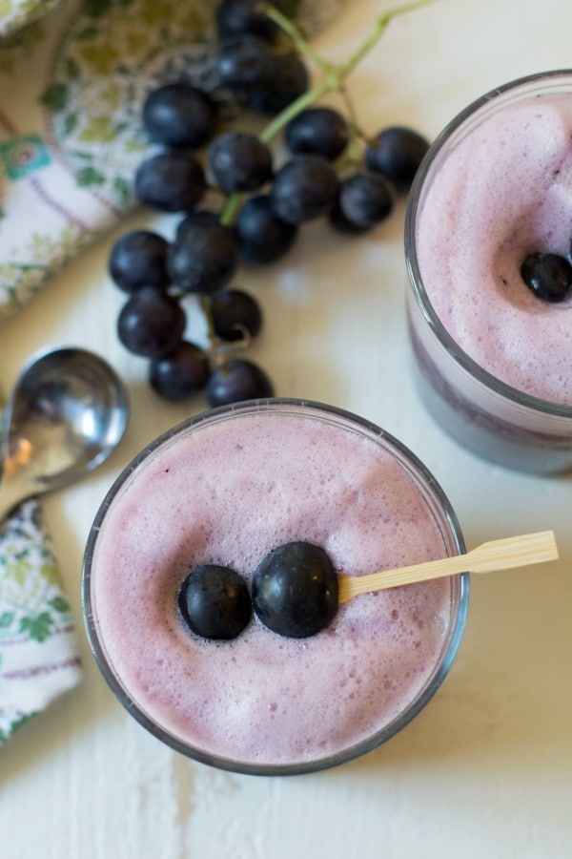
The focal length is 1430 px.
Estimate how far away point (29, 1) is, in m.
0.35
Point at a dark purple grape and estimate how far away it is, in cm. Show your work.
Position in the image: (296, 590)
Opposite edges: (295, 638), (296, 542)
Size in pixels = √((296 − 295)² + (638 − 542)²) = 96 px
True size ≈ 2.0 cm
Distance = focal length × true size ÷ size in pixels = 1430 × 2.0 ÷ 96 = 29.8 cm
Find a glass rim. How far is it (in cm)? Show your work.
Position in the image: (447, 643)
Opposite edges: (170, 746), (393, 437)
Size in pixels = √((393 − 170)² + (746 − 437)²) = 381 px
True size ≈ 8.4 cm
Distance = focal length × true size ÷ size in pixels = 1430 × 8.4 ÷ 381 = 31.5 cm
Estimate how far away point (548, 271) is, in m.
0.33
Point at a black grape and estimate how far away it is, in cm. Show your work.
Position in the image: (179, 115)
Opposite edges: (143, 107), (215, 124)
Size in pixels = √((215 − 143)² + (124 − 107)²) = 74 px
True size ≈ 2.0 cm
Distance = focal length × true size ÷ size in pixels = 1430 × 2.0 ÷ 74 = 38.6 cm
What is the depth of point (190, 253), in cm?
35.8
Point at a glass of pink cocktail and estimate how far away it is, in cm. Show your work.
Position in the image: (237, 528)
Opposite edges: (217, 410), (329, 765)
Size in pixels = √((329 − 217)² + (765 − 410)²) = 372 px
True size ≈ 8.2 cm
Distance = focal length × true size ÷ size in pixels = 1430 × 8.2 ÷ 372 = 31.5 cm
